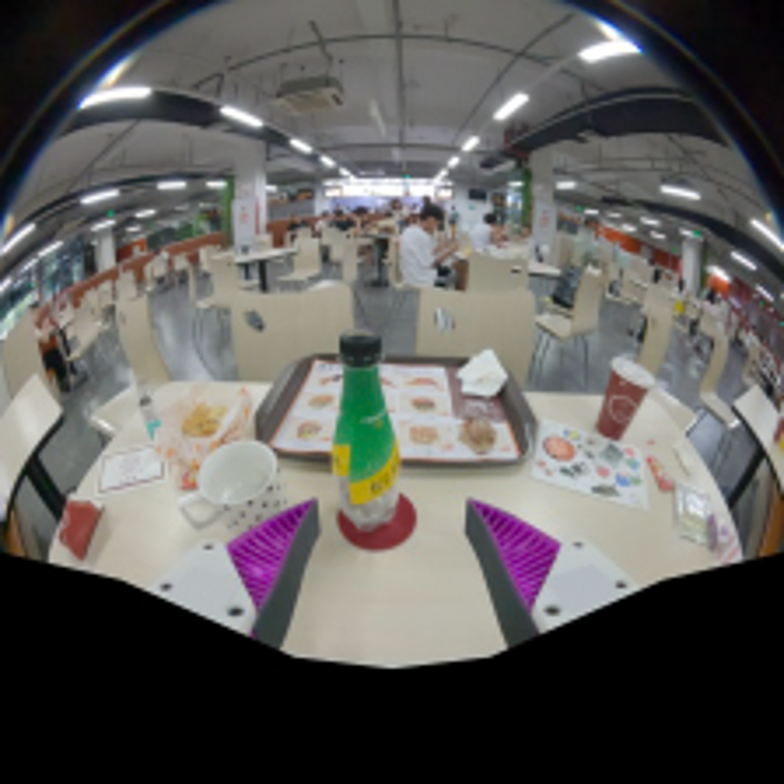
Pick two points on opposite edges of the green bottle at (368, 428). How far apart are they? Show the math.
True span ~ 4.4 cm
Opposite edges: (337, 428), (393, 428)
Apparent span = 393 - 337 = 56 px
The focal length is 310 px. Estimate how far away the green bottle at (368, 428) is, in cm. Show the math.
Depth = focal length * true span / apparent span = 310 * 4.4 / 56 = 24.4 cm
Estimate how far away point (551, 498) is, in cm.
34.0
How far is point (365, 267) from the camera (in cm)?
414.3
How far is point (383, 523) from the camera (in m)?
0.311
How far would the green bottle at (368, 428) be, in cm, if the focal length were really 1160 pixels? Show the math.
Depth = focal length * true span / apparent span = 1160 * 4.4 / 56 = 91.1 cm
